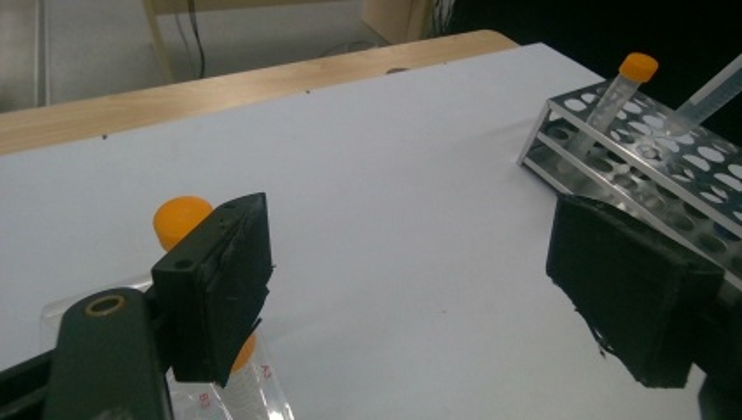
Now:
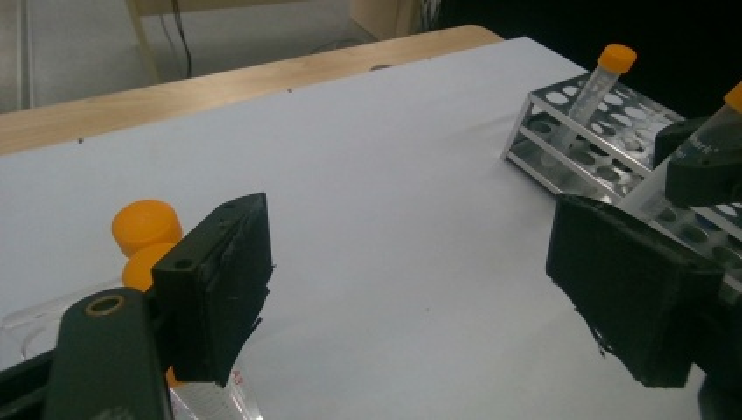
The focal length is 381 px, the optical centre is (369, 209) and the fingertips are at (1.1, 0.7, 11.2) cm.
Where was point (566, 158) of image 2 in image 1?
[583, 165]
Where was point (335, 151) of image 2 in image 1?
[351, 152]
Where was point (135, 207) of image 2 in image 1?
[176, 203]
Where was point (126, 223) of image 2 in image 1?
[167, 217]
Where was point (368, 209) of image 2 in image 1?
[383, 210]
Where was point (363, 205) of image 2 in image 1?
[378, 206]
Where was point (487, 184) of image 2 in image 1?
[502, 189]
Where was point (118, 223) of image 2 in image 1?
[159, 217]
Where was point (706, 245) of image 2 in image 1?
[724, 256]
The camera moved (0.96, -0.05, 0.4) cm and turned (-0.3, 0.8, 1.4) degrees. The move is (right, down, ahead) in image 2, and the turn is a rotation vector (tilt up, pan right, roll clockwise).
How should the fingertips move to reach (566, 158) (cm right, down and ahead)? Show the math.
In image 1: (583, 165)
Lens distortion: small
With the camera's turn undone = (583, 165) rotated by (0.3, -0.8, -1.4) degrees = (575, 158)
Disparity in x = 575 - 566 = 9 px, too small to triangulate
Estimated depth ≈ 31.0 cm
Right of the camera ≈ 16.2 cm
Down from the camera ≈ -4.2 cm
Offset = (right, down, depth) - fingertips = (16.2, -4.2, 31.0) - (1.1, 0.7, 11.2) = (15.1, -4.9, 19.8) cm
Between the fingers? no
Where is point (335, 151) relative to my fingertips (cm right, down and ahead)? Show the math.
In image 1: (351, 152)
Lens distortion: small
With the camera's turn undone = (351, 152) rotated by (0.3, -0.8, -1.4) degrees = (344, 150)
Disparity in x = 344 - 335 = 9 px, too small to triangulate
Estimated depth ≈ 35.2 cm
Right of the camera = (x - centre x) · depth / focal length = (335 - 369) · 35.2 / 381 = -3.1 cm
Down from the camera = (y - centre y) · depth / focal length = (151 - 209) · 35.2 / 381 = -5.4 cm
Offset = (right, down, depth) - fingertips = (-3.1, -5.4, 35.2) - (1.1, 0.7, 11.2) = (-4.2, -6.1, 24.0) cm
Between the fingers? no
